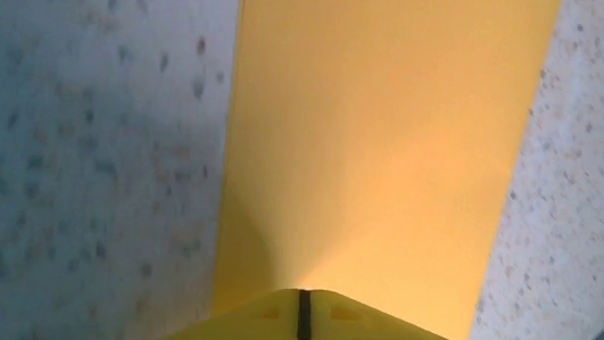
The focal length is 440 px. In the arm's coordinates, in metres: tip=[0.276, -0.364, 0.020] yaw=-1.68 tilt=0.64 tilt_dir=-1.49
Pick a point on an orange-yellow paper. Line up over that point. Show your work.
Orange-yellow paper: at (398, 7)
Spot straight below the gripper: (283, 289)
Gap right in the image ≈ 0.031 m
Gap up in the image ≈ 0.060 m
Image right, in the arm's axes = (cos(yaw), sin(yaw)) = (cos(-1.68), sin(-1.68)) = (-0.109, -0.994)
Image up, in the arm's axes = (-sin(yaw), cos(yaw)) = (0.994, -0.109)
Move = gap right * image right + gap up * image up = 0.031 * (-0.109, -0.994) + 0.060 * (0.994, -0.109) = (0.056, -0.037) m
Target = tip + move = (0.276, -0.364) + (0.056, -0.037) = (0.332, -0.401) m
Length of the move = sqrt(0.056^2 + (-0.037)^2) = 0.067 m
Lined up already (within 0.02 m)? 0.067 >= 0.02, so no
